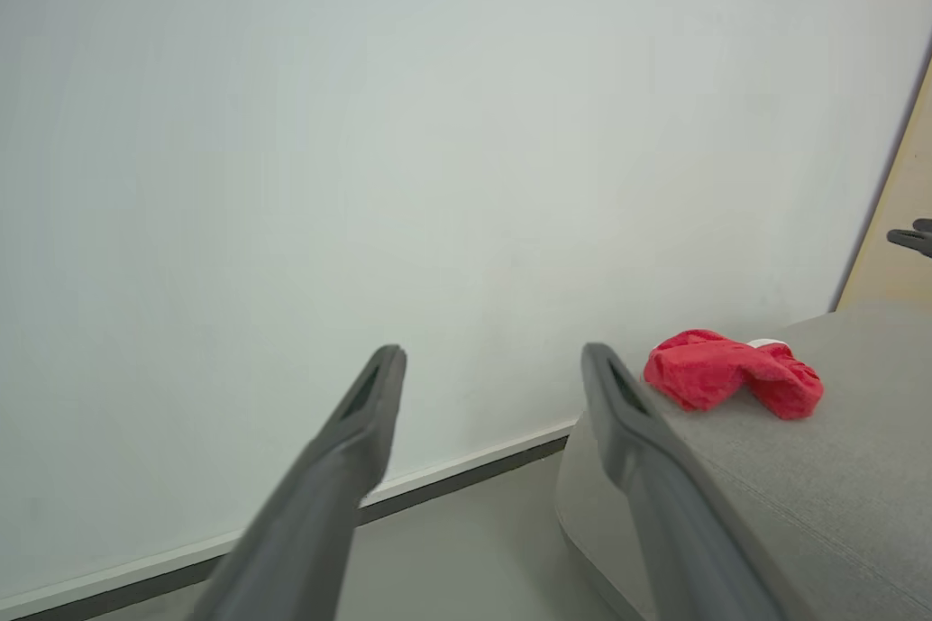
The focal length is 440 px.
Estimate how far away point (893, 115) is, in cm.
122.2
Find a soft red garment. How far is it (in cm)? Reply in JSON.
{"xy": [700, 364], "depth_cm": 49.9}
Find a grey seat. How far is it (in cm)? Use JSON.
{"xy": [892, 493], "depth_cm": 39.5}
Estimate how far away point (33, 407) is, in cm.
43.8
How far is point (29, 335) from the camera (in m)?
0.416
